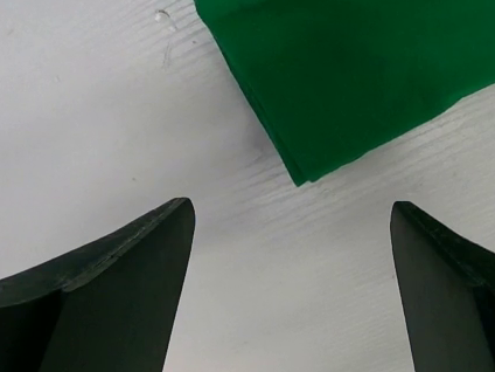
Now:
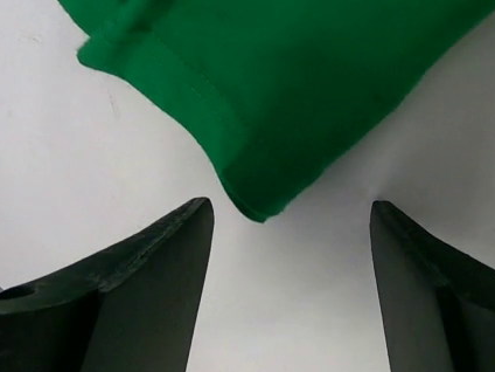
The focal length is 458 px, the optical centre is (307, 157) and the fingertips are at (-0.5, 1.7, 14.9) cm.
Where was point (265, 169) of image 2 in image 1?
[315, 143]
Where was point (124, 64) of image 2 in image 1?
[225, 27]
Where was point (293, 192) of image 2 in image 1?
[333, 166]
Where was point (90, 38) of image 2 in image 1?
out of view
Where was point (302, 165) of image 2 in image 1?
[351, 145]
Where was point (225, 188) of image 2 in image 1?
[278, 150]
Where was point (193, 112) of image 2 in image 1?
[267, 83]
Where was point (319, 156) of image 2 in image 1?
[367, 138]
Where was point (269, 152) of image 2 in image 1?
[324, 130]
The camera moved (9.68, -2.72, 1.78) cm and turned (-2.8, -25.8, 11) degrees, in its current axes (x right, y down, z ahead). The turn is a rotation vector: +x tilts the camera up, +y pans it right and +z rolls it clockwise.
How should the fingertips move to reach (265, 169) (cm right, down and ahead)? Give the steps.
Match in image 1: (315, 143)
Lens distortion: small
With the camera's turn undone = (315, 143) rotated by (2.8, 25.8, -11) degrees = (532, 94)
Disparity in x = 532 − 265 = 267 px
Pixels from centre = 532 − 307 = 225 px
Depth = (focal length × move right − pixels from centre × move ahead) ÷ disparity = (458 × 9.68 − 225 × 1.78) ÷ 267 = (4433.44 − 400.5) ÷ 267 = 4032.94 ÷ 267 = 15.1 cm
Right of the camera = (x − centre x) × depth ÷ focal length = (265 − 307) × 15.1 ÷ 458 = -1.4 cm
Down from the camera = (y − centre y) × depth ÷ focal length = (169 − 157) × 15.1 ÷ 458 = 0.4 cm
From the fingertips = (right, down, depth) − fingertips = (-1.4, 0.4, 15.1) − (-0.5, 1.7, 14.9) = (-0.9, -1.3, 0.2) cm
Between the fingers? maybe
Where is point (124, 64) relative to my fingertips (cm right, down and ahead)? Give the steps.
Match in image 1: (225, 27)
Lens distortion: small
With the camera's turn undone = (225, 27) rotated by (2.8, 25.8, -11) degrees = (408, -1)
Disparity in x = 408 − 124 = 284 px
Pixels from centre = 408 − 307 = 101 px
Depth = (focal length × move right − pixels from centre × move ahead) ÷ disparity = (458 × 9.68 − 101 × 1.78) ÷ 284 = (4433.44 − 179.78) ÷ 284 = 4253.66 ÷ 284 = 15.0 cm
Right of the camera = (x − centre x) × depth ÷ focal length = (124 − 307) × 15.0 ÷ 458 = -6.0 cm
Down from the camera = (y − centre y) × depth ÷ focal length = (64 − 157) × 15.0 ÷ 458 = -3.0 cm
From the fingertips = (right, down, depth) − fingertips = (-6.0, -3.0, 15.0) − (-0.5, 1.7, 14.9) = (-5.5, -4.7, 0.1) cm
Between the fingers? no
